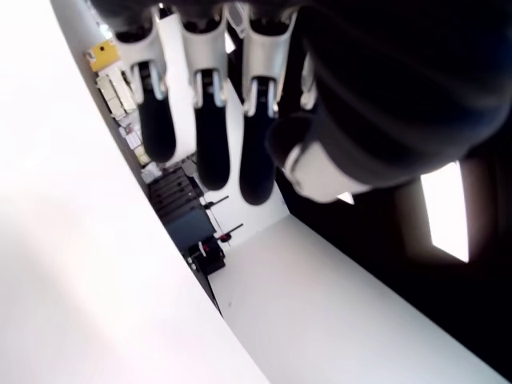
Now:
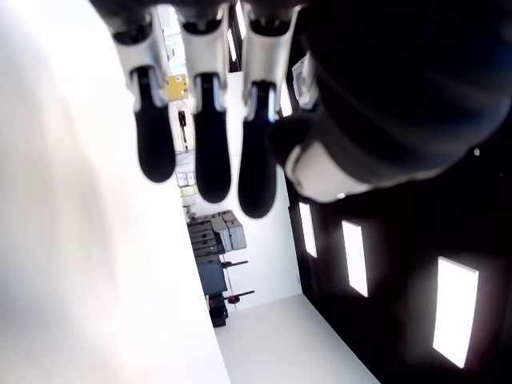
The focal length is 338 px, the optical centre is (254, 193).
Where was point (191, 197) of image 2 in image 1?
hidden
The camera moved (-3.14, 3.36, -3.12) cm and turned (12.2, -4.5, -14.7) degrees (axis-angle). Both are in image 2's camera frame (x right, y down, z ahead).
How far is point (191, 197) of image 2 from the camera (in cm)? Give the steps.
In image 1: hidden, so can't triangulate
Depth ≈ 542.9 cm
